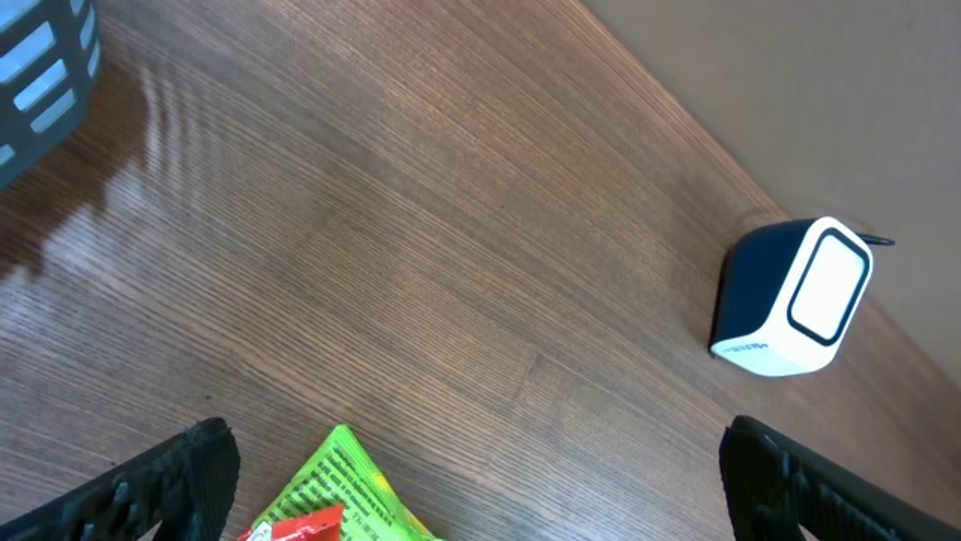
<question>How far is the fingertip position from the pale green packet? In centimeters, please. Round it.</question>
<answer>around 17 centimeters</answer>
